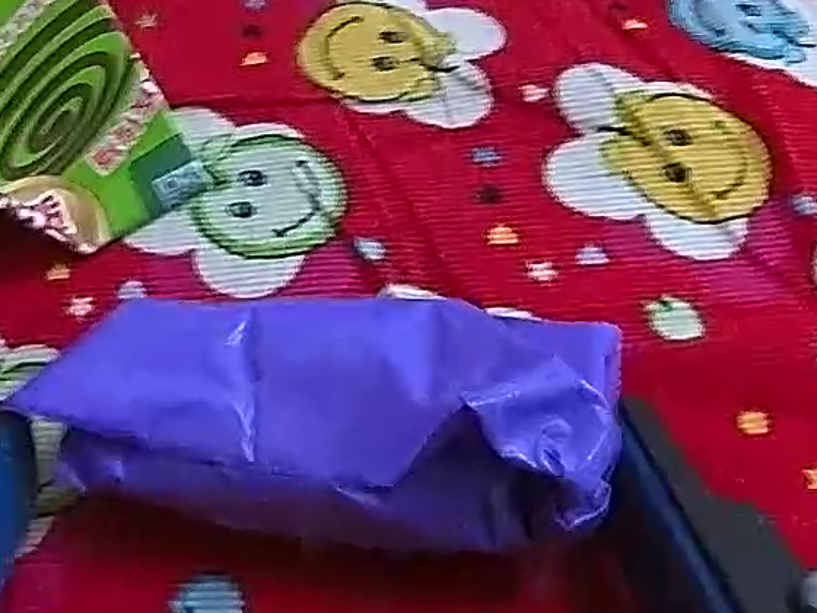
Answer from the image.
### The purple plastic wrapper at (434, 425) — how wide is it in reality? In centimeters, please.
3.0 cm

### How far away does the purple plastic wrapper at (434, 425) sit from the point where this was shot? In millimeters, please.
96 mm

